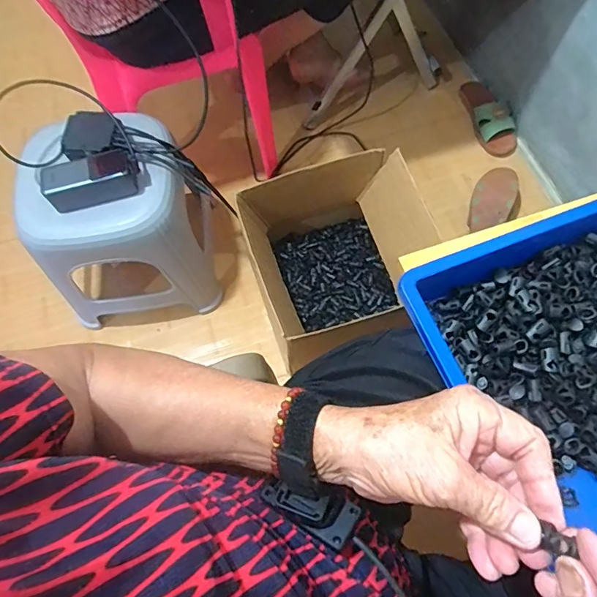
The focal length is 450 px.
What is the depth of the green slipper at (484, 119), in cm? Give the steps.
Edge pixels: (473, 81), (505, 157)
Actual size across the view ≈ 20.6 cm
Size in pixels = sqrt((505 - 473)^2 + (157 - 81)^2) = 82 px
Distance = focal length * actual size / size in pixels = 450 * 20.6 / 82 = 113.0 cm
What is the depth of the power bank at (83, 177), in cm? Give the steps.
Edge pixels: (40, 192), (137, 166)
Actual size across the view ≈ 15.7 cm
Size in pixels = sqrt((137 - 40)^2 + (192 - 166)^2) = 100 px
Distance = focal length * actual size / size in pixels = 450 * 15.7 / 100 = 70.7 cm
